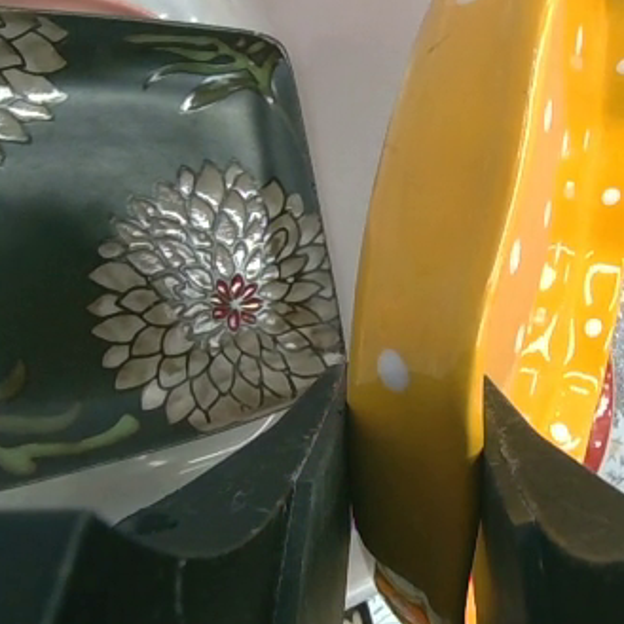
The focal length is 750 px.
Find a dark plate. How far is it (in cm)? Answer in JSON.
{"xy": [103, 236], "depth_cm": 33.9}
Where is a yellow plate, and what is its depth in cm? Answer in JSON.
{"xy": [503, 198], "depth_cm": 9.8}
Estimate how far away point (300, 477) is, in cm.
8.9
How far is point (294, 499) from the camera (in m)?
0.082
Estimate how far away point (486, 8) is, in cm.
10.8
